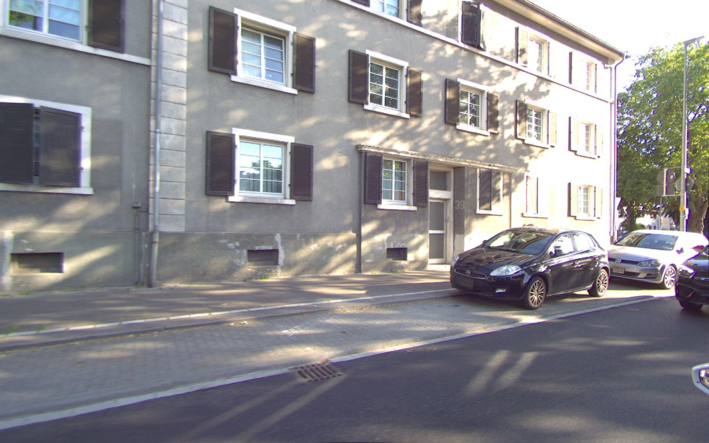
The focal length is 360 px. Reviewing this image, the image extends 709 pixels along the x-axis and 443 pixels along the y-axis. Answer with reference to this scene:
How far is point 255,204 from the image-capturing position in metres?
9.05

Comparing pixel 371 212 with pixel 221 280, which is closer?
pixel 221 280

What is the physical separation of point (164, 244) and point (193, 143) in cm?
231

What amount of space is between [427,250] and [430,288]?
4.77 m

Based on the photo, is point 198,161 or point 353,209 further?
point 353,209

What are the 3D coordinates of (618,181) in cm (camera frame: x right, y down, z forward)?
(2329, -366, 3238)

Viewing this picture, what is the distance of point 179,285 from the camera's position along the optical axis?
25.5ft

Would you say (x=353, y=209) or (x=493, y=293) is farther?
(x=353, y=209)

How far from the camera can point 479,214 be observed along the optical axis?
43.0 feet

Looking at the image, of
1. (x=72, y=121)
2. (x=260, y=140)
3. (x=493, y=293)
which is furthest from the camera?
(x=260, y=140)

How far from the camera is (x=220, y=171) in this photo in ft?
28.2

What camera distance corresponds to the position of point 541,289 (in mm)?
7018

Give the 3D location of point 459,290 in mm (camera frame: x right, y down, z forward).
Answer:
(2224, 1381, 7883)

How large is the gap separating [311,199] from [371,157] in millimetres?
2218

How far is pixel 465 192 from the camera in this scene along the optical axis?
12.8 meters

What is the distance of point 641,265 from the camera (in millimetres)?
9471

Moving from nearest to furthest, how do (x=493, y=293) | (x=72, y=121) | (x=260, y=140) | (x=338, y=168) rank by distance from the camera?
(x=493, y=293)
(x=72, y=121)
(x=260, y=140)
(x=338, y=168)

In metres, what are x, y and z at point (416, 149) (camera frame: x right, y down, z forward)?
(1.86, -2.26, 11.45)

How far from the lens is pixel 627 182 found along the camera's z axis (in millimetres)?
32076

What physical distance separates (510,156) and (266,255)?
10181mm

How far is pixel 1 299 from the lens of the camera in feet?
20.8

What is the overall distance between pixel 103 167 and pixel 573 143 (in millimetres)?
17683

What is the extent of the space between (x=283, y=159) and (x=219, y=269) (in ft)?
10.3
